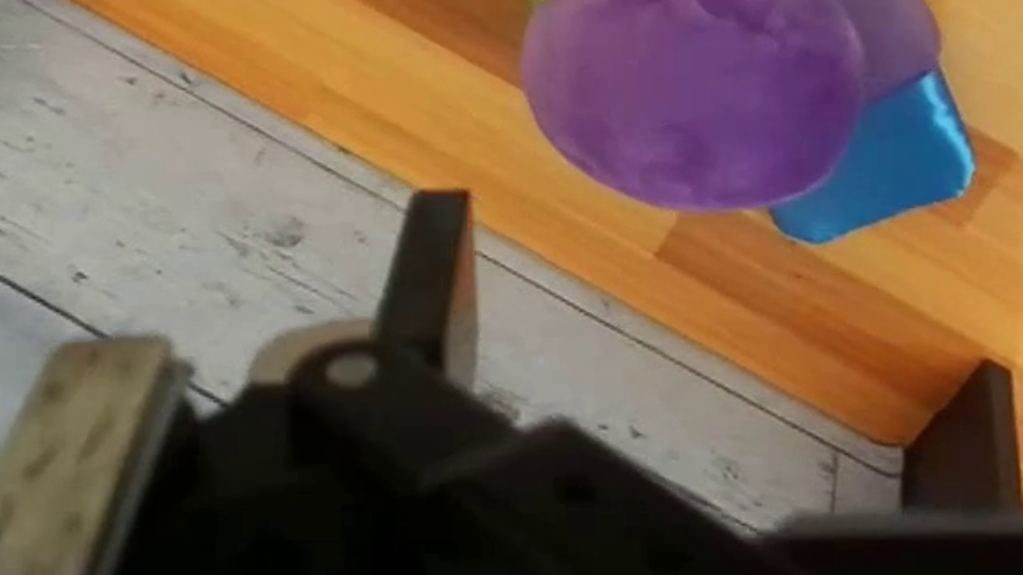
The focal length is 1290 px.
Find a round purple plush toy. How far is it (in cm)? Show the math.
Position in the image: (697, 55)
Opposite edges: (535, 15), (854, 122)
Size in pixels = √((854 − 535)² + (122 − 15)²) = 336 px
Actual size ≈ 6.6 cm
Distance = focal length × actual size ÷ size in pixels = 1290 × 6.6 ÷ 336 = 25.3 cm
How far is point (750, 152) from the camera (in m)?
0.24
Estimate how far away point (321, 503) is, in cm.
11.2
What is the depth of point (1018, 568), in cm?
9.1
